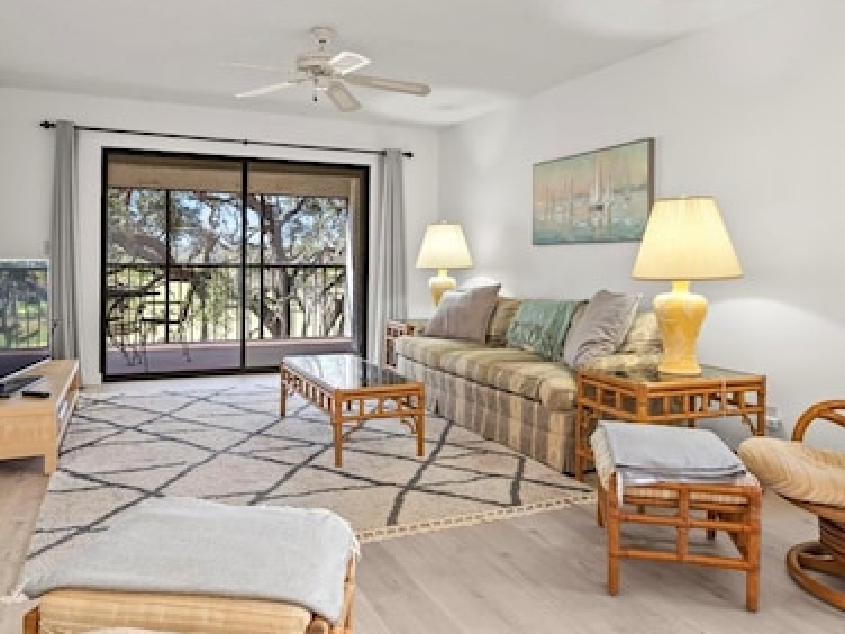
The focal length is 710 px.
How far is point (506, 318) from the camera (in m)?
5.408
